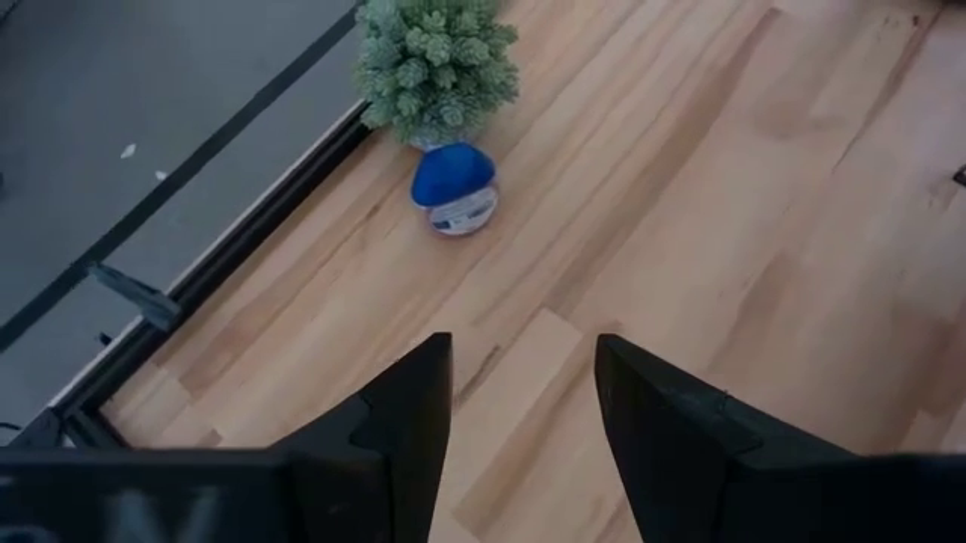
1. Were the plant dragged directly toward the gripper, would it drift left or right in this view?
right
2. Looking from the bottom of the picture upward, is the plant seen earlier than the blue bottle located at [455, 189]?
no
